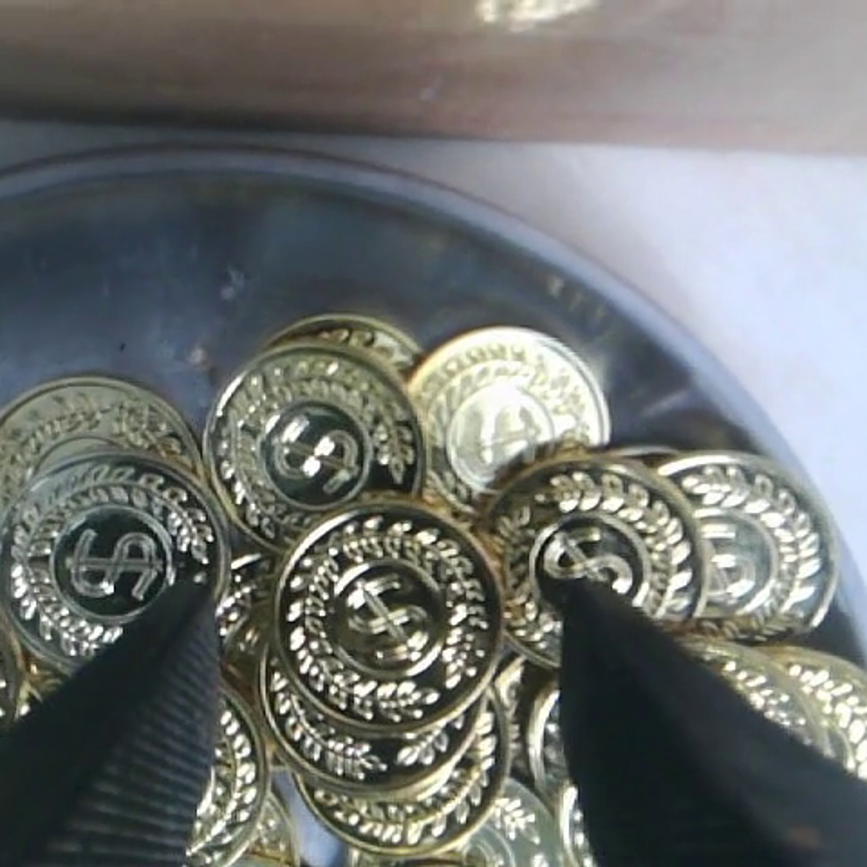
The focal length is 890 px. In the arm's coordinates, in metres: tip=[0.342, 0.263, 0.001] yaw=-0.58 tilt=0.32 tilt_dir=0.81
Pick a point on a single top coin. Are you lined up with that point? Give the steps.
Single top coin: at (389, 615)
Going straight down, the gripper lands at: (394, 637)
Gap right in the image: about -0.001 m
Gap up in the image: about 0.003 m
Image right, in the arm's axes = (cos(yaw), sin(yaw)) = (cos(-0.58), sin(-0.58)) = (0.836, -0.548)
Image up, in the arm's axes = (-sin(yaw), cos(yaw)) = (0.548, 0.836)
Move = gap right * image right + gap up * image up = -0.001 * (0.836, -0.548) + 0.003 * (0.548, 0.836) = (0.001, 0.003) m
Target = tip + move = (0.342, 0.263) + (0.001, 0.003) = (0.343, 0.266) m
Length of the move = sqrt(0.001^2 + 0.003^2) = 0.003 m
Lined up (within 0.02 m)? 0.003 < 0.02, so yes
